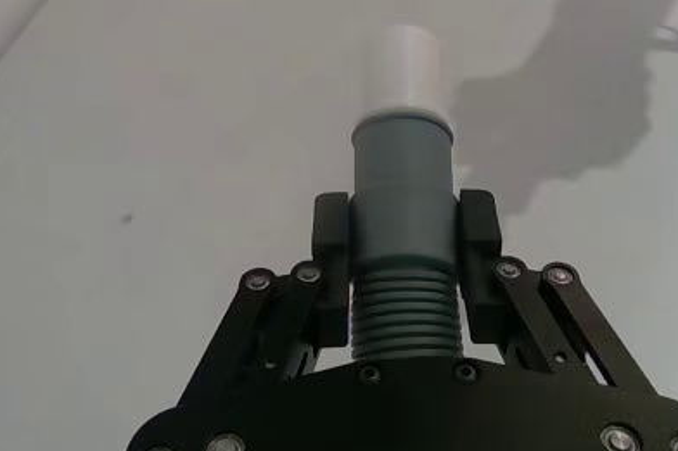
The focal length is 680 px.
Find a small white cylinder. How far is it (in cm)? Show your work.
Position in the image: (405, 54)
Endpoints: (365, 72), (440, 72)
Size in the image = 440 - 365 = 75 px
Actual size ≈ 1.9 cm
Distance from the camera = focal length * actual size / size in the image = 680 * 1.9 / 75 = 17.2 cm
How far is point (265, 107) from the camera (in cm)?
41.5
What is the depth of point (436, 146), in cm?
16.5
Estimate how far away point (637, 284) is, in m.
0.303
